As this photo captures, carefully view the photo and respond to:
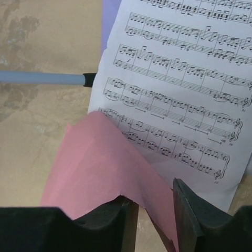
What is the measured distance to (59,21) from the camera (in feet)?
1.151

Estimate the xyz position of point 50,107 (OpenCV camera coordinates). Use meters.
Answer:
(-0.110, -0.027, 0.355)

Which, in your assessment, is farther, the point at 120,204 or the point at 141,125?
the point at 141,125

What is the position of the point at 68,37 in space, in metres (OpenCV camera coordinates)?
(-0.081, -0.128, 0.344)

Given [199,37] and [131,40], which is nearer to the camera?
[199,37]

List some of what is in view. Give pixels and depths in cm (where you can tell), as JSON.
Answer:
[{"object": "white page", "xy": [185, 79], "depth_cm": 26.7}, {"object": "pink page", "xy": [96, 168]}]

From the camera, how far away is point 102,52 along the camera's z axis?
12.46 inches

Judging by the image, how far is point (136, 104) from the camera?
286 millimetres

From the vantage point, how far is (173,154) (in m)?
0.269

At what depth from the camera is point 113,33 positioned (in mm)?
304

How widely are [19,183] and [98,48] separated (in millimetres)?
240

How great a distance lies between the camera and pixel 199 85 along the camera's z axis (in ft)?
0.854

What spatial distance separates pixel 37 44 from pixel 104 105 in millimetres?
162

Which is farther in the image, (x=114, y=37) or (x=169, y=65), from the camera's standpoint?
(x=114, y=37)

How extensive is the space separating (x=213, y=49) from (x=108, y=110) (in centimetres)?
14.6

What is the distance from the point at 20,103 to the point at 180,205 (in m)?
0.350

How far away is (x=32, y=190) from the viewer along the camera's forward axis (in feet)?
1.204

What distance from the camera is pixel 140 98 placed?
28.6cm
